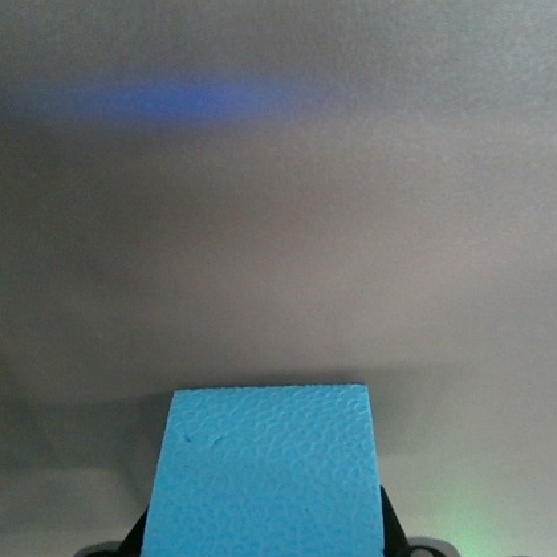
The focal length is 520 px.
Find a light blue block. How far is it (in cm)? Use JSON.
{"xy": [264, 532], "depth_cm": 12.0}
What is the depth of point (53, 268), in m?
0.127
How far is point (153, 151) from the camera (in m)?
0.110
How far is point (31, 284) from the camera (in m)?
0.130
